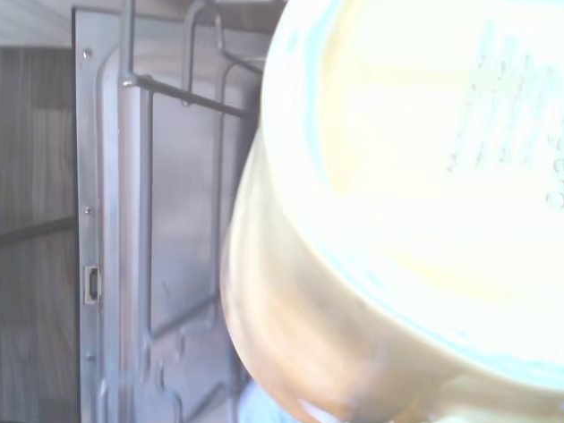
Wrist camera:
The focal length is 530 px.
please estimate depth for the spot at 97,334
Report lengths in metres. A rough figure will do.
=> around 0.45 meters
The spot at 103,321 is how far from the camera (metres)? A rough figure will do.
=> around 0.44 meters
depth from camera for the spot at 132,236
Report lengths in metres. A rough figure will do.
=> around 0.43 meters
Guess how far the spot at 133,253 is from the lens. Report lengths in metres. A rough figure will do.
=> around 0.43 meters
